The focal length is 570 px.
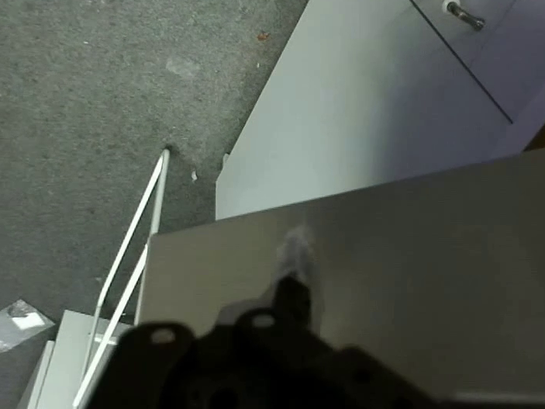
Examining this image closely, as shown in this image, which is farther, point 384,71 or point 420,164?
point 384,71

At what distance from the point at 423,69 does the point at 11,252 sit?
1.345 metres

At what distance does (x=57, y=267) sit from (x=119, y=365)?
1.636 metres

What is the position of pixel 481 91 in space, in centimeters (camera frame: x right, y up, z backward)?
(17.5, 9.5, -46.1)

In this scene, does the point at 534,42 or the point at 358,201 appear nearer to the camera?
the point at 358,201

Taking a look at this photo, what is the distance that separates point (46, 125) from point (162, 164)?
26.4 cm

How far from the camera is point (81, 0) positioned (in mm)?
1233

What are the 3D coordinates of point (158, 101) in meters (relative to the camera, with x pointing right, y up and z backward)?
(-0.256, 0.236, -1.358)

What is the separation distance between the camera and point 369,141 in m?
0.634

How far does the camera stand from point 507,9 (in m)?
0.461

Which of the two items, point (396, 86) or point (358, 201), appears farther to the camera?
point (396, 86)

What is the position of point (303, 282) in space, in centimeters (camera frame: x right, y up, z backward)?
(0.8, -1.8, -13.5)

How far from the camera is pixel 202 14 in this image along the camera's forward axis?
124.6cm

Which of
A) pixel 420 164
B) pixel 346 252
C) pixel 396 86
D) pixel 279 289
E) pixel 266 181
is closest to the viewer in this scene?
pixel 279 289

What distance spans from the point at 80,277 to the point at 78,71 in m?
0.616

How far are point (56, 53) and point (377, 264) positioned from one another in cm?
125.9

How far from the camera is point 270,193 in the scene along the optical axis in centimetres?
92.9

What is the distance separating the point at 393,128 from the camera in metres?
0.592

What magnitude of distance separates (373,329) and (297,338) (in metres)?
0.061

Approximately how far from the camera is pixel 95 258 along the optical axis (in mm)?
1629

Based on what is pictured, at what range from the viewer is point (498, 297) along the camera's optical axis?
0.524ft

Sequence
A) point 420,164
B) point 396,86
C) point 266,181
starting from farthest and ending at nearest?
point 266,181
point 396,86
point 420,164

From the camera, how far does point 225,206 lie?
1.220 metres
